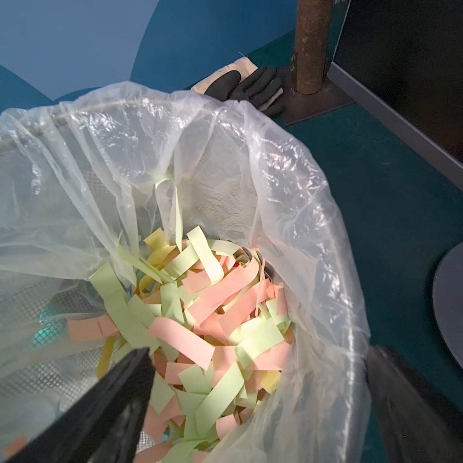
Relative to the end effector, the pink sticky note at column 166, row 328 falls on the left.
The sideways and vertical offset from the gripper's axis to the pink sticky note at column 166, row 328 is 91 millimeters left and 122 millimeters down.
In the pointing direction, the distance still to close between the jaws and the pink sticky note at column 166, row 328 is 123 millimeters.
